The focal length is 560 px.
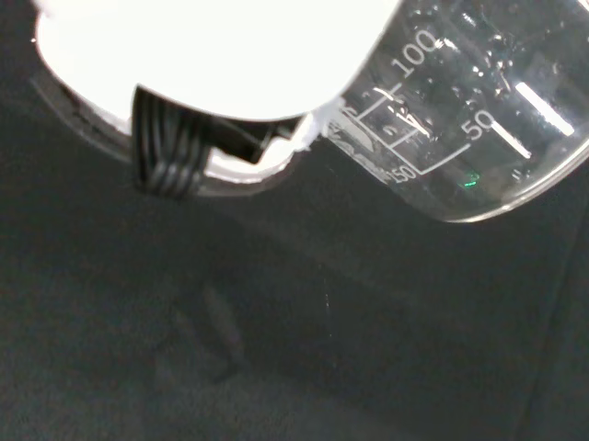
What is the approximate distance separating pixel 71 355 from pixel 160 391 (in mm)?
42

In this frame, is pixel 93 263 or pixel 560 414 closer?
pixel 93 263

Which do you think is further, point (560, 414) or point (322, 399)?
point (560, 414)

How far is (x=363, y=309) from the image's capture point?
0.301 meters

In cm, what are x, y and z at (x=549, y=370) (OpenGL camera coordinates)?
(16.1, -9.6, -36.2)

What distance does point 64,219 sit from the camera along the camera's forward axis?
23.7 cm

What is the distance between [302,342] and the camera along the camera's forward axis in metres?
0.285

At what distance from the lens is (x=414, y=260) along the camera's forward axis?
316 mm

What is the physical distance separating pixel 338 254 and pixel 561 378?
186 millimetres

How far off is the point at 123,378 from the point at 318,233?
0.377 feet

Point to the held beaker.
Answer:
[469,120]

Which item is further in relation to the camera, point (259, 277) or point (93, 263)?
point (259, 277)

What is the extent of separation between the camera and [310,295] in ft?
0.941

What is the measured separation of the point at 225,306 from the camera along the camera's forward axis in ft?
0.876

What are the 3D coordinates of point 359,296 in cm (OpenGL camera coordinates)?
(3.3, -4.0, -30.0)

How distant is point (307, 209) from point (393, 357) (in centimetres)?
9.7

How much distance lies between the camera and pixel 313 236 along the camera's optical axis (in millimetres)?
288

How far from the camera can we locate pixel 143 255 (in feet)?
0.821
